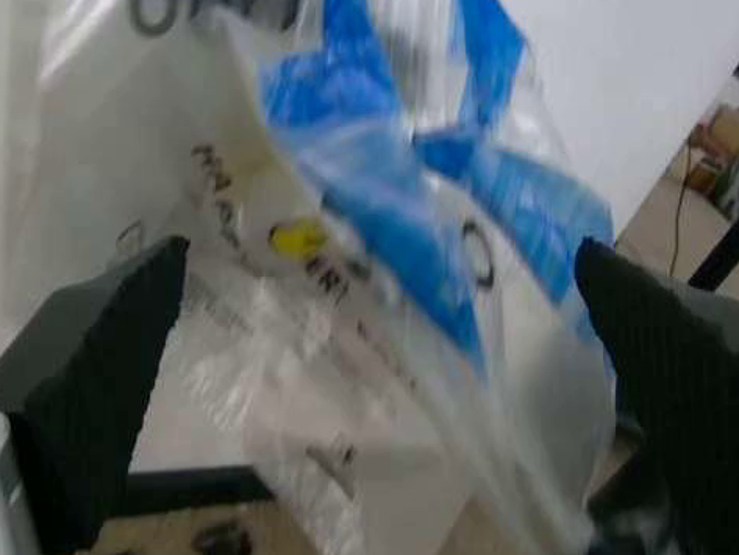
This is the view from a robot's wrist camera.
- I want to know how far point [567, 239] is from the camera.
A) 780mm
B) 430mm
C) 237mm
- C
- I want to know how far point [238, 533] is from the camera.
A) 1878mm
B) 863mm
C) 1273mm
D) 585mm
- D
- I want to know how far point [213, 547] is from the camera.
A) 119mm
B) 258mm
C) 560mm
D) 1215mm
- C
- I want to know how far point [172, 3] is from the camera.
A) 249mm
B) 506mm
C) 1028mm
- A
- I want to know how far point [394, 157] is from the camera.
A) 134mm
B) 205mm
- B
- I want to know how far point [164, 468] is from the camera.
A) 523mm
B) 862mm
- A
